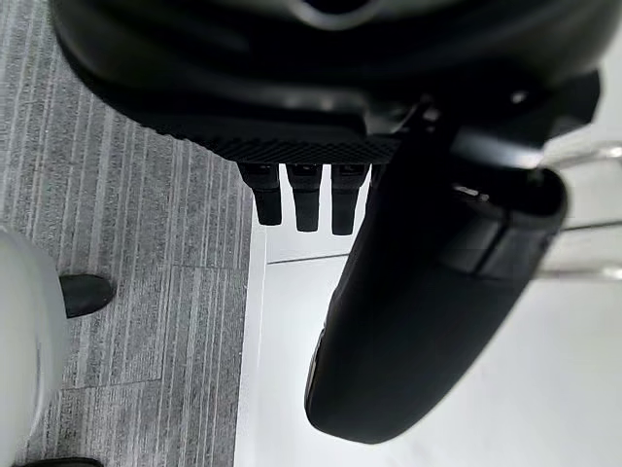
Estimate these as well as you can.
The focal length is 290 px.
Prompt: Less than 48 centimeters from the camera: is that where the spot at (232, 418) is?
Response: No

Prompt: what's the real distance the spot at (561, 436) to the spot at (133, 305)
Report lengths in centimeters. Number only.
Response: 61.0

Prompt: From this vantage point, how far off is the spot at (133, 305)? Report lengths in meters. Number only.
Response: 0.531

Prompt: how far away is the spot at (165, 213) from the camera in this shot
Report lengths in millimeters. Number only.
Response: 567

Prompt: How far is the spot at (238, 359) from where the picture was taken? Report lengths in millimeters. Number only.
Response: 626

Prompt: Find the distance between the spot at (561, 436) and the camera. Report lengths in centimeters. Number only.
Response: 17.2

